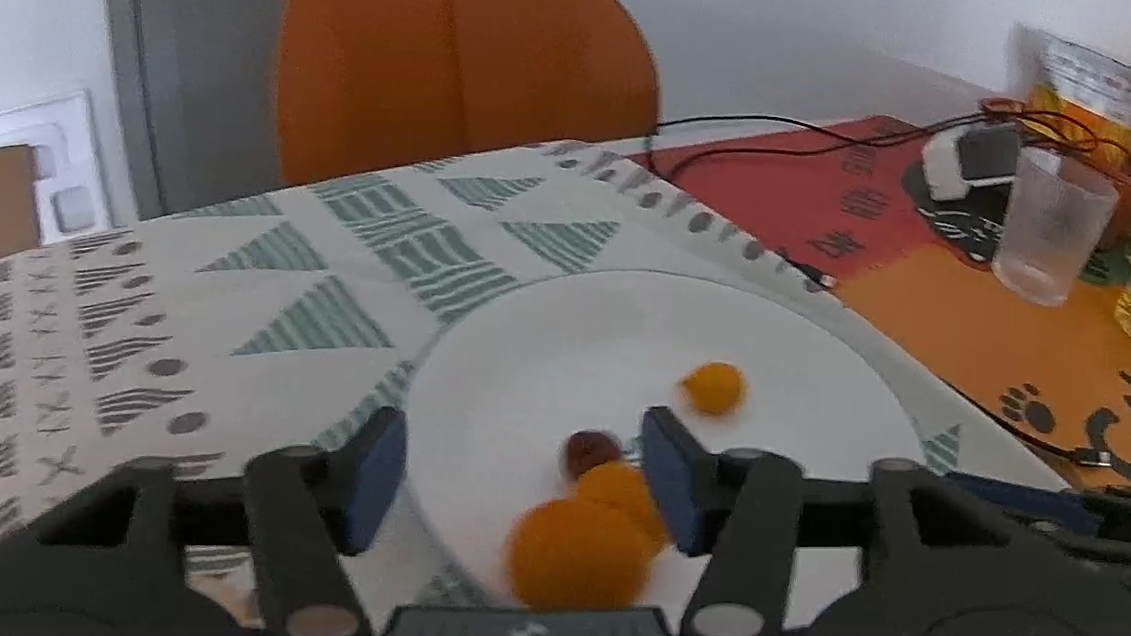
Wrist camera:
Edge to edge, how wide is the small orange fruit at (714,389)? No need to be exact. It's about 3 cm across.
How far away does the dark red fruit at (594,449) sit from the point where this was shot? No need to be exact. Estimated at 25 cm.
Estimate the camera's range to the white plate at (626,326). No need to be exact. Somewhere near 32 cm.
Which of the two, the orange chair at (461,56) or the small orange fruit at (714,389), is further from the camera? The orange chair is more distant.
